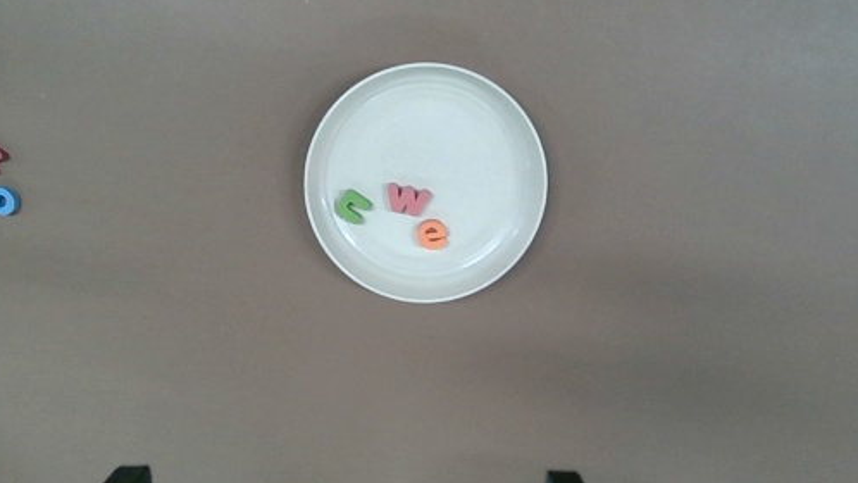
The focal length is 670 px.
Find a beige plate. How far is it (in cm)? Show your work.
Pixel: (491, 119)
Endpoints: (304, 182), (547, 182)
Apparent size = 547 - 304 = 243 px
True size ≈ 19.8 cm
Depth = focal length · true size / apparent size = 670 · 19.8 / 243 = 54.6 cm
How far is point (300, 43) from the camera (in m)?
0.540
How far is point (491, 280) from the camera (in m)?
0.565
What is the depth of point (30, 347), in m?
0.621
